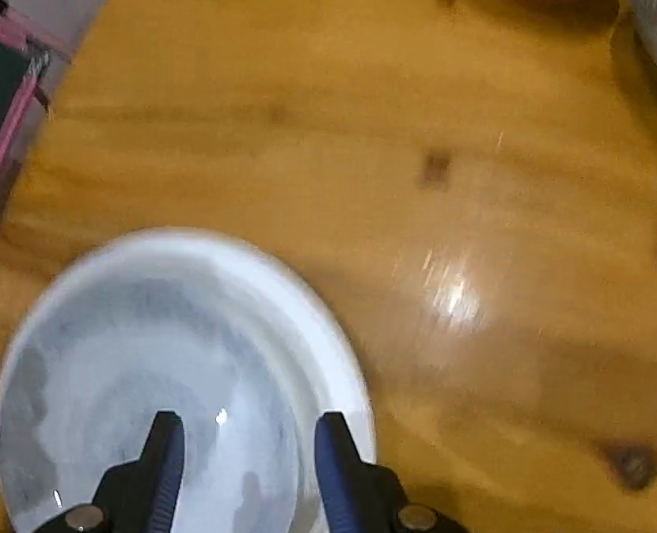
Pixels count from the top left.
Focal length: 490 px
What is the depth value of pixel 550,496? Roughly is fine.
roughly 19 cm

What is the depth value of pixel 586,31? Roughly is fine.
roughly 25 cm

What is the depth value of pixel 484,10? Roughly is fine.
roughly 27 cm

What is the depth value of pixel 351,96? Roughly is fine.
roughly 27 cm

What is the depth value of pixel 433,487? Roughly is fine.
roughly 20 cm

